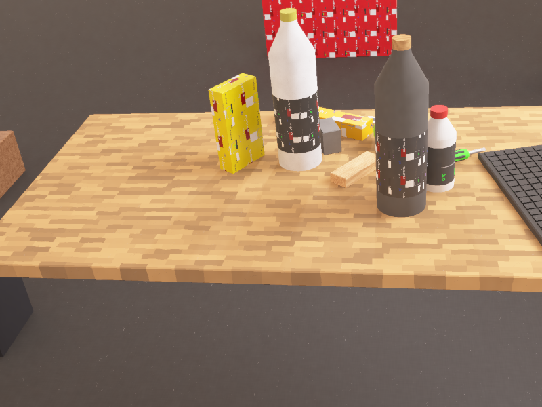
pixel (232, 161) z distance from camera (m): 1.42
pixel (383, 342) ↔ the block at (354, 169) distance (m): 0.99
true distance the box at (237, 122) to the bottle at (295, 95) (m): 0.14
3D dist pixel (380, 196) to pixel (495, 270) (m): 0.25
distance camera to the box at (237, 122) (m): 1.40
